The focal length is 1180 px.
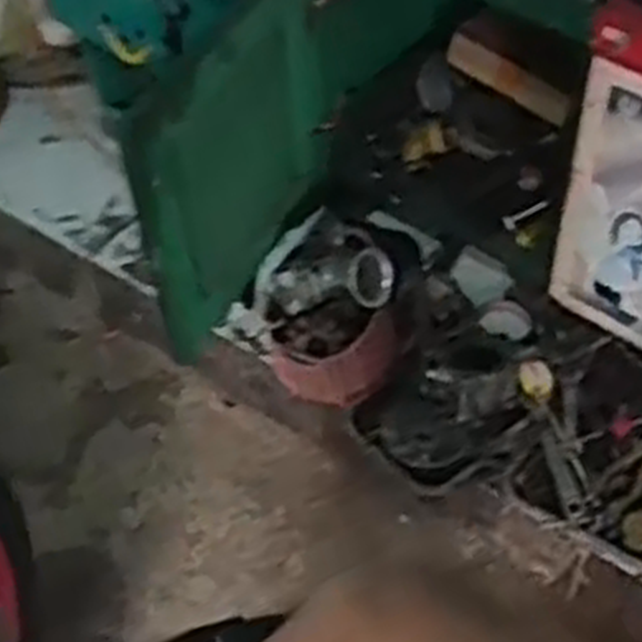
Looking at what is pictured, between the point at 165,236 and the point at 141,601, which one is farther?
the point at 141,601

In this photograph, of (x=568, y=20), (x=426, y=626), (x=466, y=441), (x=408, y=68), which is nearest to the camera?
(x=426, y=626)

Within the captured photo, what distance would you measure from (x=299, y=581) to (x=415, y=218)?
546 millimetres

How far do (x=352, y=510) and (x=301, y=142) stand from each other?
0.496m

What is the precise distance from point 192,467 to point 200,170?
1.454 feet

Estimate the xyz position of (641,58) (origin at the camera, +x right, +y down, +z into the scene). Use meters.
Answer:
(0.330, -0.269, 1.221)

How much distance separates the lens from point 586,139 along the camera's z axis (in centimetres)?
133.6

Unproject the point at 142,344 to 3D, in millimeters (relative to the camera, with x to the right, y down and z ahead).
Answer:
(-258, 36, 1745)

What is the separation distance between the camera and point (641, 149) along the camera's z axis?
1285mm

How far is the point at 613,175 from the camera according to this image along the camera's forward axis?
133.2 cm

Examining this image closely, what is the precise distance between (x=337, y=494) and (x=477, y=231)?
0.420 m

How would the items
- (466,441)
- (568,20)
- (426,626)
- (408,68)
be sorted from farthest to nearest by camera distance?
1. (408,68)
2. (466,441)
3. (568,20)
4. (426,626)

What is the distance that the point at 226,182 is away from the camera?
4.720 ft

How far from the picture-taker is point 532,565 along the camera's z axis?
148.8 cm

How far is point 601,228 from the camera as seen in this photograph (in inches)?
54.86

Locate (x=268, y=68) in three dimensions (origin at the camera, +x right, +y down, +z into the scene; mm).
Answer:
(-60, -294, 1432)

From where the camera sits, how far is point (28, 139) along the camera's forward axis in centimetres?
186.6

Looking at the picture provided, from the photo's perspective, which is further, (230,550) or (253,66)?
(230,550)

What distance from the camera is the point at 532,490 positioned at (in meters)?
1.418

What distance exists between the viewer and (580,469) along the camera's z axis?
1.427m

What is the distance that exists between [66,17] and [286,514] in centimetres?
72.5

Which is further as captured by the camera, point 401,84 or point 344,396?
point 401,84

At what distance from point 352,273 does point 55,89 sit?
0.646 meters
